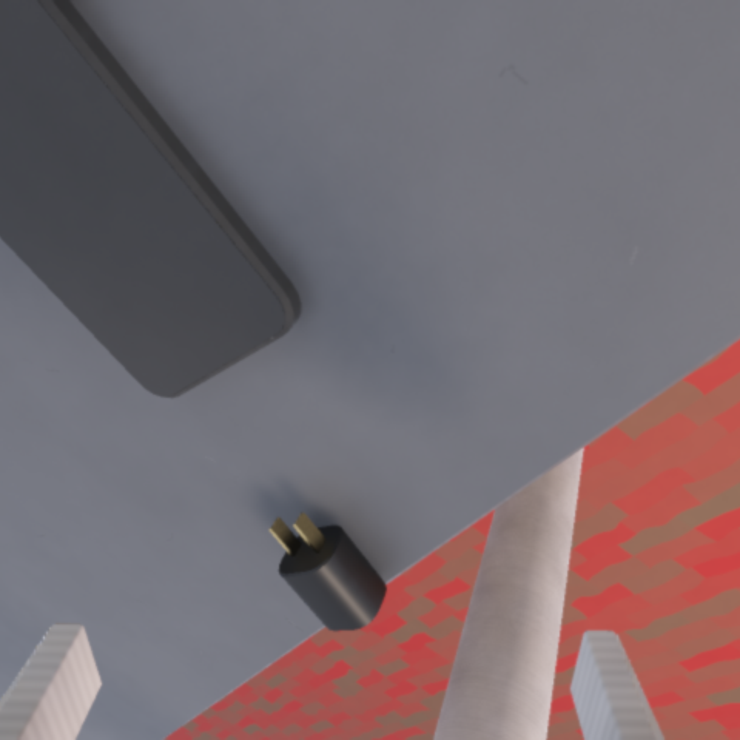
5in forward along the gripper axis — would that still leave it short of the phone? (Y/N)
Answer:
N
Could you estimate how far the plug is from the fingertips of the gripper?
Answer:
approximately 3.4in
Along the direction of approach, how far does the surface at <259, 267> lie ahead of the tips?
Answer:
approximately 2.7in
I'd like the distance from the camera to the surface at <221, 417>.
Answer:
approximately 8.4in
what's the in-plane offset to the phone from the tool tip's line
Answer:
left by 2.8in; up by 3.3in
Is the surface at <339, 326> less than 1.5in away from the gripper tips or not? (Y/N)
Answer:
N
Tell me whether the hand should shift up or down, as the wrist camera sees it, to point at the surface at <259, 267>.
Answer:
up
